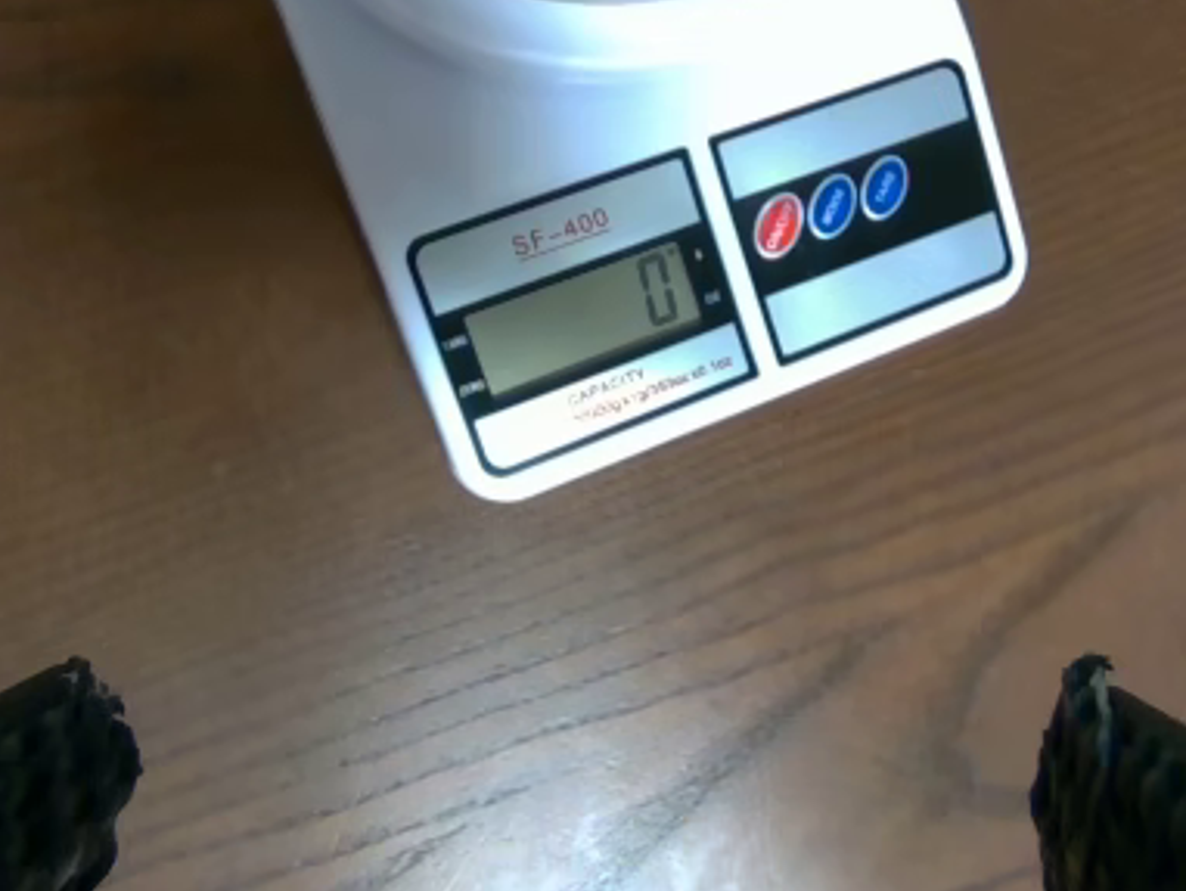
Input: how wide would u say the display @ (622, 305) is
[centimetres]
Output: Around 2 centimetres.
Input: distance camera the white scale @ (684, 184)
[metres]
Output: Around 0.23 metres.
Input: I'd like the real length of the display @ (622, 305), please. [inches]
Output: Around 2 inches.
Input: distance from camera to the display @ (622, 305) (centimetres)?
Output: Around 23 centimetres.
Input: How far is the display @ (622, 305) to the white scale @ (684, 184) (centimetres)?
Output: Around 3 centimetres.
